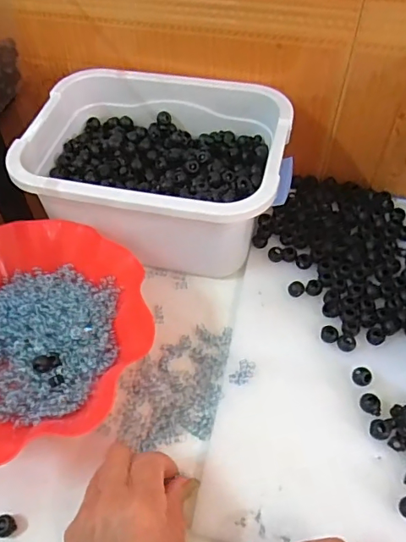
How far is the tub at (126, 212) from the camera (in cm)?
50.7
